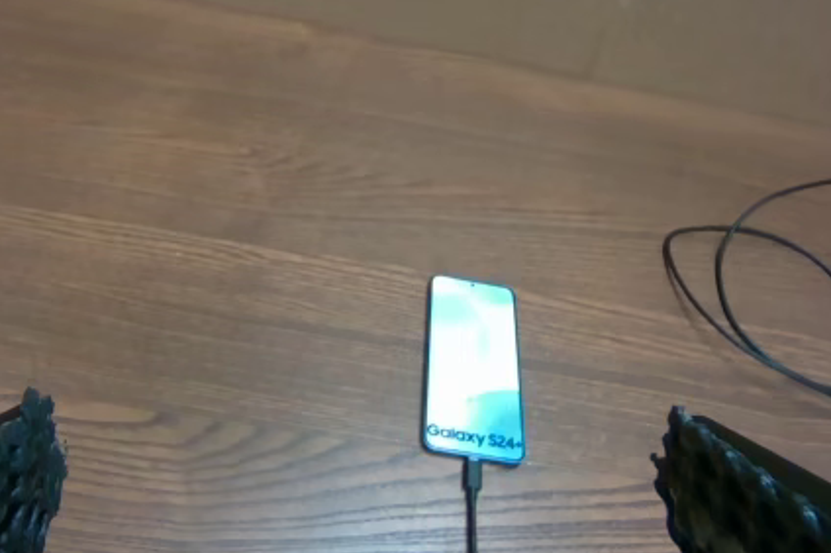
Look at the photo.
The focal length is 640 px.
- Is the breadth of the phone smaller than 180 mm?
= Yes
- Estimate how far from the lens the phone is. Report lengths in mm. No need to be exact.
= 468
